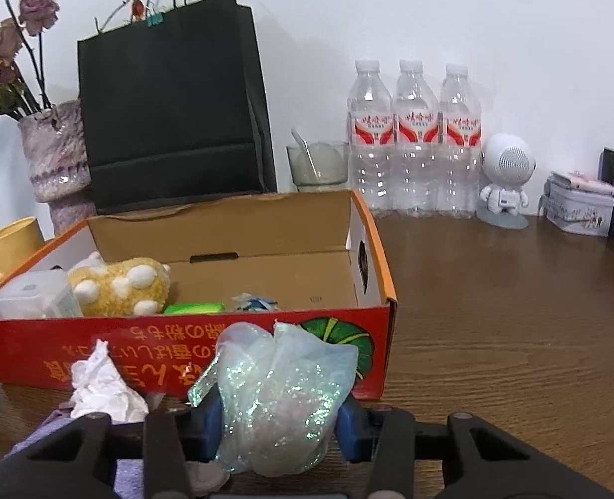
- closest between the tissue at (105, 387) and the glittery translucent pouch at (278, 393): glittery translucent pouch
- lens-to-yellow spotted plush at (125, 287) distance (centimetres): 29
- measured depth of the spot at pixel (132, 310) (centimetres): 29
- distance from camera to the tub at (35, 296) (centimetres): 20
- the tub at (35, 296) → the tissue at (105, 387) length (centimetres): 9
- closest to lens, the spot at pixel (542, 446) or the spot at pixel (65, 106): spot at pixel (542, 446)
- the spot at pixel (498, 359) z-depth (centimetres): 24
